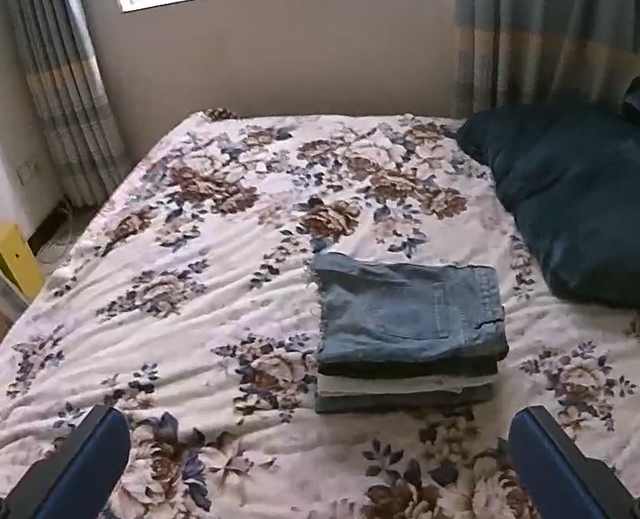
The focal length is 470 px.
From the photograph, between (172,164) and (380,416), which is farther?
(172,164)

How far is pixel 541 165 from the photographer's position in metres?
1.118

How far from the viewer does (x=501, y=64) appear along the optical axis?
1.602 meters

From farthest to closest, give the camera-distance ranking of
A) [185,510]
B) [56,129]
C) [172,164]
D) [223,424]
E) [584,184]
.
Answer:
[56,129] > [172,164] > [584,184] > [223,424] > [185,510]

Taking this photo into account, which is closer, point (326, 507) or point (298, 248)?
point (326, 507)

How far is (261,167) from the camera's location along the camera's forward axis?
1.487 m

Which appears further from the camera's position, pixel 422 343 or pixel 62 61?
pixel 62 61

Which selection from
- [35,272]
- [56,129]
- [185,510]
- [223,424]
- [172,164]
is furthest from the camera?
[56,129]

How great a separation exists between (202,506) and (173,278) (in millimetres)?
588

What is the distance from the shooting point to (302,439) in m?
0.764

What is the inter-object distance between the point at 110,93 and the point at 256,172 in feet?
3.826

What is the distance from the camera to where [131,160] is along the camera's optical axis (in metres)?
2.285

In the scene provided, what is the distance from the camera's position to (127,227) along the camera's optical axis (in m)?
1.307

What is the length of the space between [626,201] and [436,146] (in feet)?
2.379

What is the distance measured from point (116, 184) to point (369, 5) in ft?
5.020

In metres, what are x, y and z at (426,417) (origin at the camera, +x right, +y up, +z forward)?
(0.190, -0.281, 0.778)

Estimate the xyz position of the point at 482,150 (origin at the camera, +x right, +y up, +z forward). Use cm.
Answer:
(52.3, 35.4, 140.8)

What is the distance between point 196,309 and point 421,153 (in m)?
0.886

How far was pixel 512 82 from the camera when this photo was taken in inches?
65.55

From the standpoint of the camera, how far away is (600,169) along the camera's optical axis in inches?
38.24

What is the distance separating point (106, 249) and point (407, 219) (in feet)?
2.786

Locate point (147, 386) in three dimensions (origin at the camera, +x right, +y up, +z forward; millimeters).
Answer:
(-343, -250, 855)

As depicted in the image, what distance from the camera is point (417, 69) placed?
1.786m
